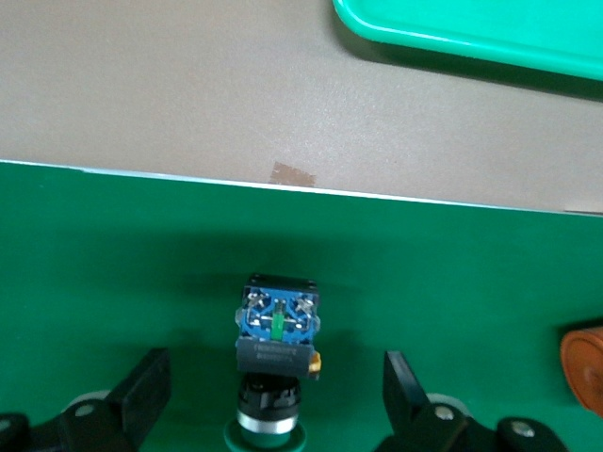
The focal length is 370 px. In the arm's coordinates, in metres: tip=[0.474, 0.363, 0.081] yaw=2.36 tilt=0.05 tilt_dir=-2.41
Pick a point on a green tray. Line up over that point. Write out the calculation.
Green tray: pixel (547, 35)
Spot straight below the gripper: (279, 360)
Gap right in the picture ≈ 0.173 m
Gap up in the picture ≈ 0.177 m
Picture right, in the arm's axes = (cos(yaw), sin(yaw)) = (cos(2.36), sin(2.36)) = (-0.710, 0.704)
Picture up, in the arm's axes = (-sin(yaw), cos(yaw)) = (-0.704, -0.710)
Move = gap right × picture right + gap up × picture up = 0.173 × (-0.710, 0.704) + 0.177 × (-0.704, -0.710) = (-0.247, -0.004) m
New position = tip + move = (0.474, 0.363) + (-0.247, -0.004) = (0.227, 0.359) m
Distance to move = √((-0.247)² + (-0.004)²) = 0.247 m
Lined up to begin with (within 0.02 m)? 0.247 ≥ 0.02, so no
